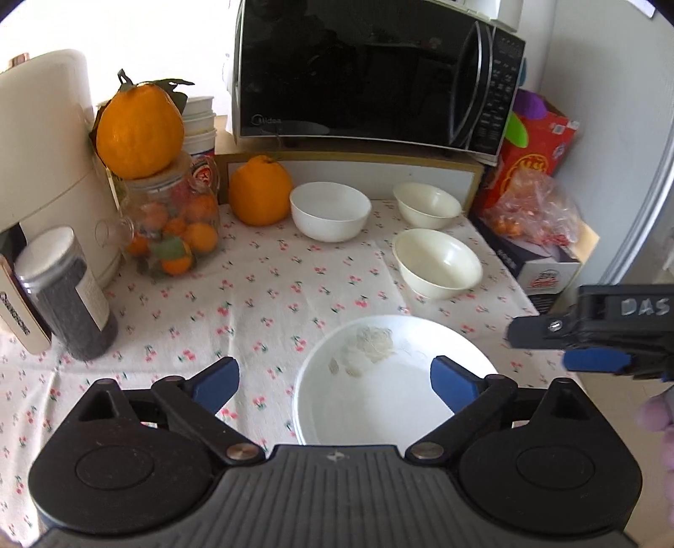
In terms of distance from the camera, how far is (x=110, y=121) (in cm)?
20.8

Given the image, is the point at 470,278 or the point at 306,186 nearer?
the point at 470,278

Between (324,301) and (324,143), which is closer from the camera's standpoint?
(324,301)

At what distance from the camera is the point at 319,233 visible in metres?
0.404

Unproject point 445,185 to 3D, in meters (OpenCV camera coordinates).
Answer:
(0.218, -0.200, 0.571)

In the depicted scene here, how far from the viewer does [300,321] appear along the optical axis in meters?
0.325

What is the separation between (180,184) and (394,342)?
279mm

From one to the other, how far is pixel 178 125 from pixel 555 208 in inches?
28.69

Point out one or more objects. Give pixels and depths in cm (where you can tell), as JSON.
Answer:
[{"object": "smaller cream bowl", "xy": [426, 203], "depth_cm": 51.8}, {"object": "white bowl", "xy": [331, 210], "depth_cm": 45.9}, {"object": "dark jar", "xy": [67, 295], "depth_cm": 20.0}, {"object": "fruit jar", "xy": [173, 228], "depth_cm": 32.4}, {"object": "white appliance", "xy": [42, 169]}, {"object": "microwave", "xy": [371, 71], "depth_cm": 36.7}]

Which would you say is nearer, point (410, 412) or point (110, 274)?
point (410, 412)

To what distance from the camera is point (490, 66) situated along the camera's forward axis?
0.353 meters

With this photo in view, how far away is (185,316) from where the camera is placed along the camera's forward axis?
305mm

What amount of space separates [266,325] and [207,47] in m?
0.605

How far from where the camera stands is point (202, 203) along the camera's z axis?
347 millimetres

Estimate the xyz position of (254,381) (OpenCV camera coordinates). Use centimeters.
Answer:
(-7.2, 8.5, 26.6)

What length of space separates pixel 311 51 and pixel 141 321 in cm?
39.2

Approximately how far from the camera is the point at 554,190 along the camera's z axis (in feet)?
2.023

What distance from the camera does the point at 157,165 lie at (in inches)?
10.21
